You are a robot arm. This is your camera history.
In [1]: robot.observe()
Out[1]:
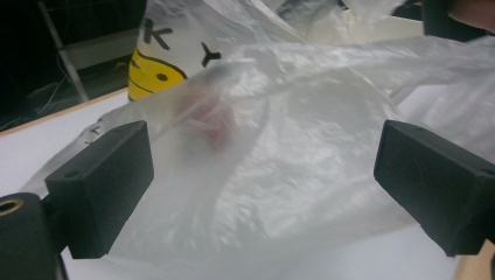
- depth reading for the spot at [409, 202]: 84 mm
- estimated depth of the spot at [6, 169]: 310 mm
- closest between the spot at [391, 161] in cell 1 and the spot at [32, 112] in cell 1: the spot at [391, 161] in cell 1
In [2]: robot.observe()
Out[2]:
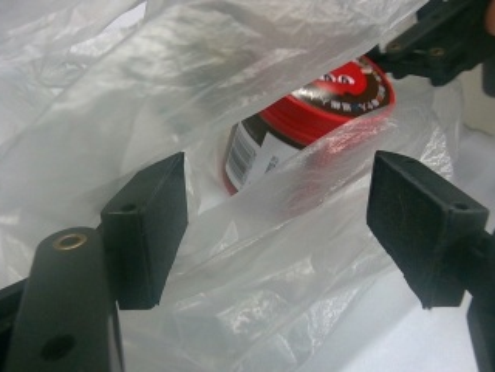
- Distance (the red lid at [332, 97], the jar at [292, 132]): 21 mm
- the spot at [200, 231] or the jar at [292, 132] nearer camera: the jar at [292, 132]
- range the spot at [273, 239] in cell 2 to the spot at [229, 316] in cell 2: 43 mm
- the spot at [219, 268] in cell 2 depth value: 153 mm
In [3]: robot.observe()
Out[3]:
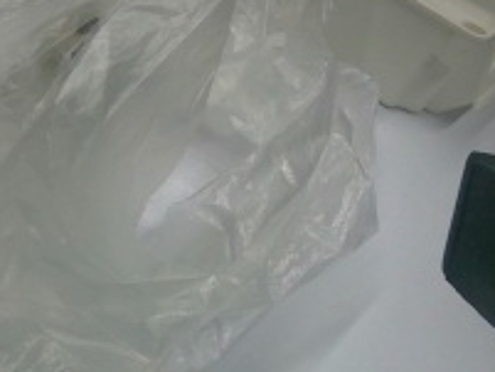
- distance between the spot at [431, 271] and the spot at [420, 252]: 13 mm
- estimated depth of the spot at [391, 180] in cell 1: 91 mm
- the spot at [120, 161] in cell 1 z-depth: 76 mm
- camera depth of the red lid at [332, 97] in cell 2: 133 mm
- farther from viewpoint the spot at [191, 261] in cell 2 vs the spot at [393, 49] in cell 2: the spot at [393, 49] in cell 2
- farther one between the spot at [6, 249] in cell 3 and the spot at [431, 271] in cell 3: the spot at [431, 271] in cell 3
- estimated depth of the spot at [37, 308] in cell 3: 156 mm
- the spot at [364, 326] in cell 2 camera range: 157 mm
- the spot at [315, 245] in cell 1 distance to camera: 237 mm
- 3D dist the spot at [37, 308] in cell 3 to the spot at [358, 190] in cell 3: 150 mm
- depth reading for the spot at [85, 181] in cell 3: 153 mm
